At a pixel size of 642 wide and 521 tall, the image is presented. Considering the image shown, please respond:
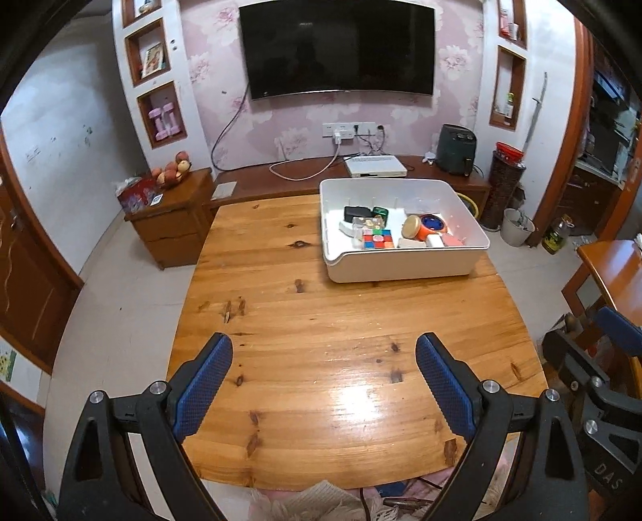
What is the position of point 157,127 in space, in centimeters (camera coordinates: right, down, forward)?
(-102.6, -87.8, 108.9)

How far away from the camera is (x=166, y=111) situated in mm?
1027

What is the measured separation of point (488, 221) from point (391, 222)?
1352 mm

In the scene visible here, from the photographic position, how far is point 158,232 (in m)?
1.170

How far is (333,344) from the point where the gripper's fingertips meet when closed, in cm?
24.6

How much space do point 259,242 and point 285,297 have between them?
16.5cm

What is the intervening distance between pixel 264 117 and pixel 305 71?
371 millimetres

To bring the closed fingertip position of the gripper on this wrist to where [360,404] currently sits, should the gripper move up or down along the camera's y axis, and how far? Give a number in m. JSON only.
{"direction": "down", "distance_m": 0.151}

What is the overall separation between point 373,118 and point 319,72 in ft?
1.445

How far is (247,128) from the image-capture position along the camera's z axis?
1268mm

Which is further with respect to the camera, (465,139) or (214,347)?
(465,139)

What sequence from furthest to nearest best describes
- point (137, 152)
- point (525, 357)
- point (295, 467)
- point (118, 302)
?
point (137, 152)
point (118, 302)
point (525, 357)
point (295, 467)

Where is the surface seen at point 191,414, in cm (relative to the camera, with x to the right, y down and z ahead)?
(-4.6, 5.2, 6.7)

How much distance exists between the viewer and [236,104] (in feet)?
3.739

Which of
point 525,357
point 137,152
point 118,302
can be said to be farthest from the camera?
point 137,152

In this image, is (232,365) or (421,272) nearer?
(232,365)

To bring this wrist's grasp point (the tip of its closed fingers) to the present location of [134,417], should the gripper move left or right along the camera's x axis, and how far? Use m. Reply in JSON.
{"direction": "left", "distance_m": 0.060}

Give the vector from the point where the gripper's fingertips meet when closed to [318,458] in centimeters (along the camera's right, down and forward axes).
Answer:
(-0.5, 21.0, 11.9)

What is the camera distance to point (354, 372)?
33.0 cm

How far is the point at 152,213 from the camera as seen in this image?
1.057m

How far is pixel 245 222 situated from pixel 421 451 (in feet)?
1.914

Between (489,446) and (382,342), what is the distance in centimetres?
32.7

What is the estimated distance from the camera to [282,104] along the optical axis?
3.872ft

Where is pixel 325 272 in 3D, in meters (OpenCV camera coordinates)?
(0.005, 0.007, 0.461)

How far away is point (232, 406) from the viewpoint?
11.78 inches

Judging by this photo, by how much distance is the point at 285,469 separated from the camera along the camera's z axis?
0.239 meters

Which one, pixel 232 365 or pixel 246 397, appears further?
pixel 232 365
